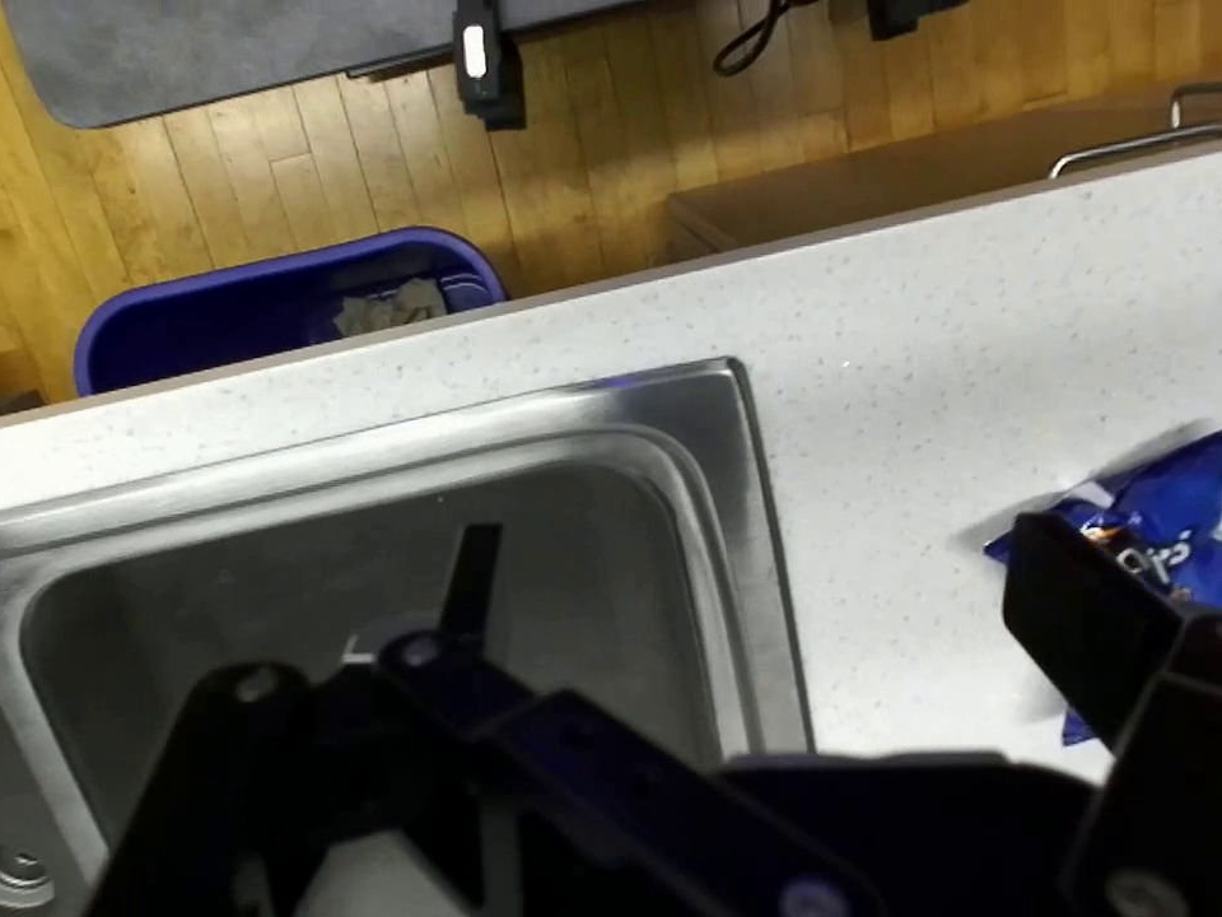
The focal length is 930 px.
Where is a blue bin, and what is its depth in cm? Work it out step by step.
Pixel: (269, 273)
Endpoints: (74, 350), (485, 257)
Span in pixels = sqrt((485 - 74)^2 + (350 - 257)^2) = 421 px
True span ≈ 36.7 cm
Depth = focal length * true span / span in pixels = 930 * 36.7 / 421 = 81.1 cm
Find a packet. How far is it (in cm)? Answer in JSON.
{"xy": [1198, 490], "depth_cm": 43.4}
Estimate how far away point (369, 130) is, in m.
1.230
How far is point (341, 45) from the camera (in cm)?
40.4
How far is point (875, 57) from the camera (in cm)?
121.9
